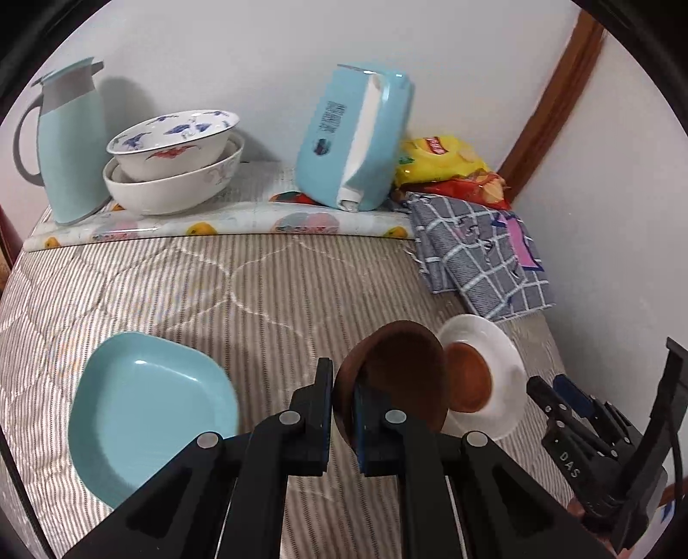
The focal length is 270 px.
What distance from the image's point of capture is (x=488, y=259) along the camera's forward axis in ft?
1.112

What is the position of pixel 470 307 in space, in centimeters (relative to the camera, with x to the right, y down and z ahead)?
(15.3, 0.9, 28.4)

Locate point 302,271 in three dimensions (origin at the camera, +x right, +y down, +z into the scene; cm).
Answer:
(-4.1, -3.1, 28.8)

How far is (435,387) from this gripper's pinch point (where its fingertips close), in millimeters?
54

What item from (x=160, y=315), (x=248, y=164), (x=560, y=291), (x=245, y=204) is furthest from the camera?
(x=560, y=291)

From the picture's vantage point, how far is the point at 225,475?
0.200 ft

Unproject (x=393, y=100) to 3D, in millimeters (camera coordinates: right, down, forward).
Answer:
(52, -195, 202)

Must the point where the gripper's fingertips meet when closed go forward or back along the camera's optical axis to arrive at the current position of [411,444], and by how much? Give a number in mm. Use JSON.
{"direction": "back", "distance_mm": 66}

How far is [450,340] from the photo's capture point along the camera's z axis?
0.234m

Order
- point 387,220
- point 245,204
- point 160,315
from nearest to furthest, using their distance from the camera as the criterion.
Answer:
point 160,315 < point 245,204 < point 387,220

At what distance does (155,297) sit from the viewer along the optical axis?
0.221 metres

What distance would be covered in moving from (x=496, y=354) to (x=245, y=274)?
10.98 inches

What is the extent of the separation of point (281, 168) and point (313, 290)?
0.819 ft

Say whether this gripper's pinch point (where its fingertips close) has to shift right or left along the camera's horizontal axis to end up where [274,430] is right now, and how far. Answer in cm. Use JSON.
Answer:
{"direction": "left", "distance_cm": 1.9}

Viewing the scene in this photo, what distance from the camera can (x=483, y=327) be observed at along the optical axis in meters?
0.241

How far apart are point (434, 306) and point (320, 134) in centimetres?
25.9

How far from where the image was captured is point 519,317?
354mm

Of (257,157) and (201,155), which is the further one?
(257,157)

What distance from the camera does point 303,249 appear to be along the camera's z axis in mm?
306

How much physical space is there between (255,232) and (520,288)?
387mm

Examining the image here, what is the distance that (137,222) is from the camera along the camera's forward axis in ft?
0.781

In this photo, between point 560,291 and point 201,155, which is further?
point 560,291

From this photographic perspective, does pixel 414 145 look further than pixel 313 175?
Yes

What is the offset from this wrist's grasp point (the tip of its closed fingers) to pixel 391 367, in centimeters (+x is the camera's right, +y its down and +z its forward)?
(2.8, 0.1, 0.5)

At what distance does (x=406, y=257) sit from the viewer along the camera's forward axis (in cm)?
34.8

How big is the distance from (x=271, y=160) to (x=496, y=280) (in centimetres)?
41.5

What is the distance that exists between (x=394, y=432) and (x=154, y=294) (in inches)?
10.20
